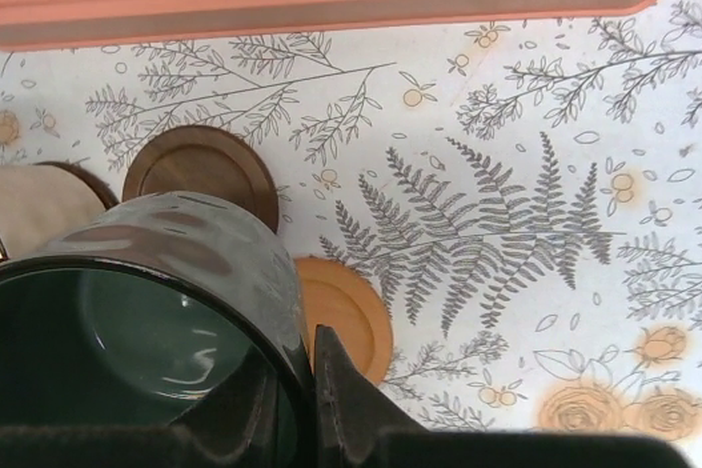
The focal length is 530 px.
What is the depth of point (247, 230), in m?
0.16
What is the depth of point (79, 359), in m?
0.17
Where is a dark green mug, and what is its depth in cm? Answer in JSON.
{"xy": [112, 326], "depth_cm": 17.2}
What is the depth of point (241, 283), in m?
0.12
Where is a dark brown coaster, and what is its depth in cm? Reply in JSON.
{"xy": [195, 159], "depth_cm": 27.8}
